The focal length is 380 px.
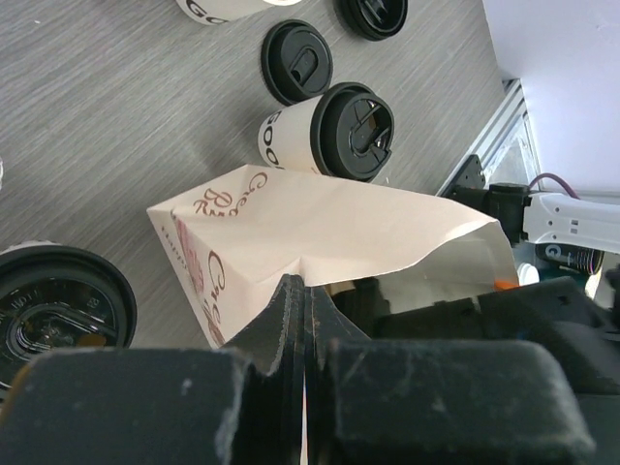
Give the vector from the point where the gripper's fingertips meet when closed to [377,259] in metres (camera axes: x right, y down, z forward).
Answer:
(0.031, -0.008, 0.011)

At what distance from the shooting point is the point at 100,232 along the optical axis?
31.4cm

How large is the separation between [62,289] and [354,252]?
154 millimetres

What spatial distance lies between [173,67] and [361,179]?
19.2 centimetres

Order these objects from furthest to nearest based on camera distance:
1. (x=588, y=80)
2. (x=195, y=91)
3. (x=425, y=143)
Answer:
(x=588, y=80) > (x=425, y=143) > (x=195, y=91)

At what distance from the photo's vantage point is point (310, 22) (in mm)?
413

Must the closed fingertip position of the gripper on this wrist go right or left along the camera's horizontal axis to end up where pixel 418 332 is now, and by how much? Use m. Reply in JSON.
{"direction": "right", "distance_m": 0.064}

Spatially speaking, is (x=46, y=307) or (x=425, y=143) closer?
(x=46, y=307)

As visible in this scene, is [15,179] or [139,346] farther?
[139,346]

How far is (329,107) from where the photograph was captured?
0.304 m

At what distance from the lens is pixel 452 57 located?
0.588 metres

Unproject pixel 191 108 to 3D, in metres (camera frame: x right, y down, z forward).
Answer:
(-0.109, -0.116, 0.346)

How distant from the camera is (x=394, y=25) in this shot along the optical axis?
1.465ft

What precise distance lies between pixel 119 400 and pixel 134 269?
336mm

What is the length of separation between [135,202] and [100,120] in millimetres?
71

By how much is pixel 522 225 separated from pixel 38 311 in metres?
0.541

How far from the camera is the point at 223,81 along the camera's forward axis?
36.2 centimetres

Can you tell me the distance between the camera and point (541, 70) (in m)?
0.698

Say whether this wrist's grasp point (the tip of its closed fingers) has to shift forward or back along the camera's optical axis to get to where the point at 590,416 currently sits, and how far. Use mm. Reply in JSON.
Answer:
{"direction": "back", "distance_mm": 35}

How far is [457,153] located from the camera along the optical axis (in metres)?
0.636

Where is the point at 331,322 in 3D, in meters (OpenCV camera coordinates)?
(0.005, 0.022, 0.094)

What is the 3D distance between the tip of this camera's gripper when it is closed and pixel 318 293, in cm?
3.2

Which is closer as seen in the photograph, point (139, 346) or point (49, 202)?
point (49, 202)

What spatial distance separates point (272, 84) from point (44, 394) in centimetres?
39.6

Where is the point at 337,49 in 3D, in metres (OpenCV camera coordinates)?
(0.031, -0.216, 0.442)

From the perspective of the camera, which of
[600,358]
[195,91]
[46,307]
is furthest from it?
[195,91]

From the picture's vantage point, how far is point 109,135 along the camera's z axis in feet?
1.010
